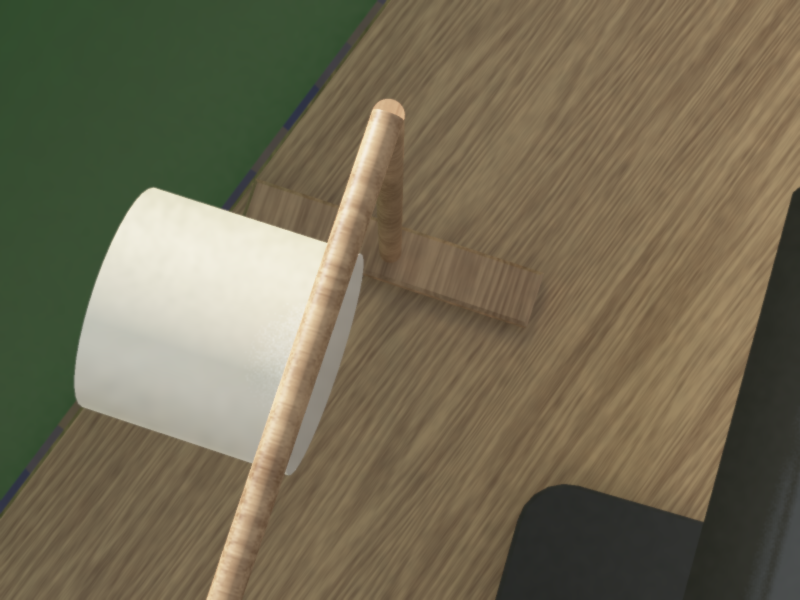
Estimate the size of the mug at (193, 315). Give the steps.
Actual size ≈ 8.7 cm
Opposite edges: (155, 430), (228, 212)
Apparent size = sqrt((228 - 155)^2 + (430 - 212)^2) = 230 px
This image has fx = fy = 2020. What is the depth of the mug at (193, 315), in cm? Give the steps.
Distance from the camera = focal length * actual size / apparent size = 2020 * 8.7 / 230 = 76.4 cm
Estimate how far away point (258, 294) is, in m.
0.739
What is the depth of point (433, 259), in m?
1.057
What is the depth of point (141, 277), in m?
0.740
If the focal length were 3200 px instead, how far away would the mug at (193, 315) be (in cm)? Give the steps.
Distance from the camera = focal length * actual size / apparent size = 3200 * 8.7 / 230 = 121.0 cm
